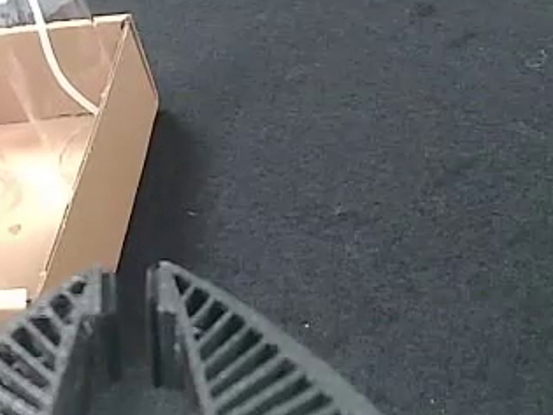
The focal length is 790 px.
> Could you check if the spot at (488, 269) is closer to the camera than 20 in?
yep
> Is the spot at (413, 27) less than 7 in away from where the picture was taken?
nope
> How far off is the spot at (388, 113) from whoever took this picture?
13.4 in
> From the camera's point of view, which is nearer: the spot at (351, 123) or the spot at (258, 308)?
the spot at (258, 308)
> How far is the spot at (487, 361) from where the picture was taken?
9.9 in
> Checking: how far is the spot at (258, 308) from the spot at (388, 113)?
4.3 in
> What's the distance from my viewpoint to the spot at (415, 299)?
10.7 in
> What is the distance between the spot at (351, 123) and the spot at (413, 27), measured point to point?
2.7 in
